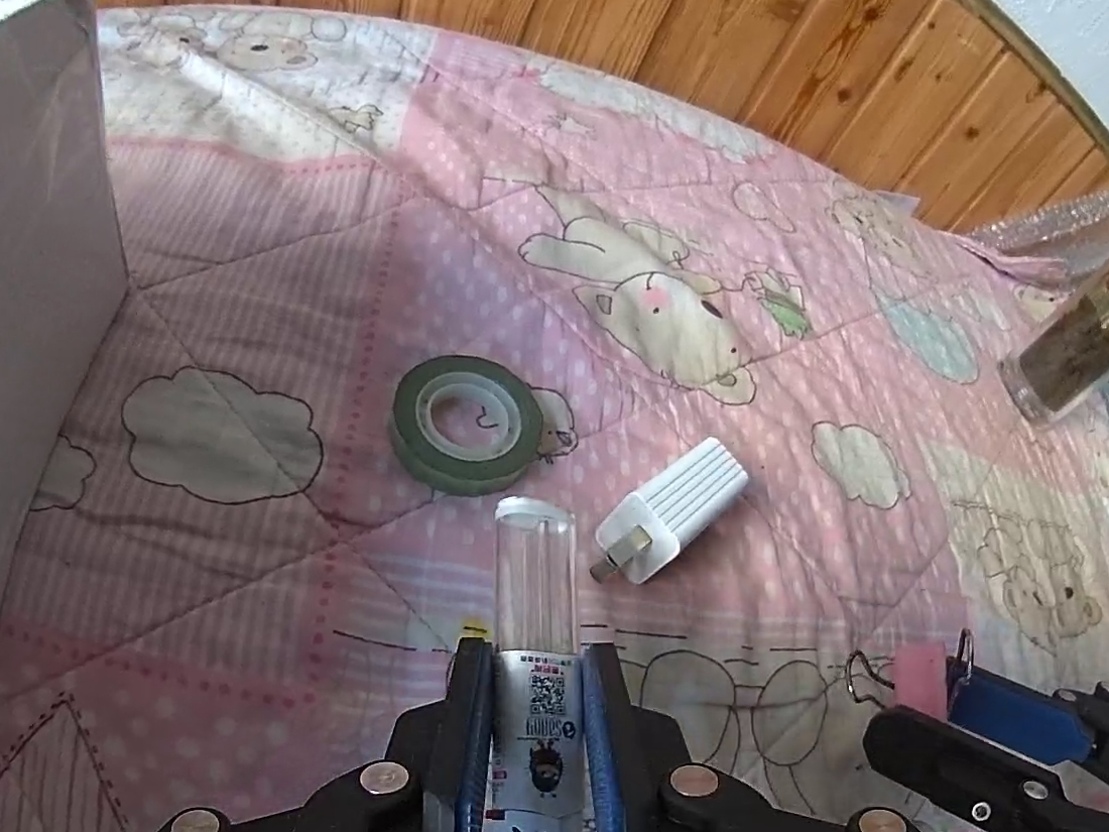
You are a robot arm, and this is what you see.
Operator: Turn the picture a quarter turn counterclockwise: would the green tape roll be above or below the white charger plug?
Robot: below
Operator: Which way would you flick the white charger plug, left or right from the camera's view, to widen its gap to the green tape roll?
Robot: right
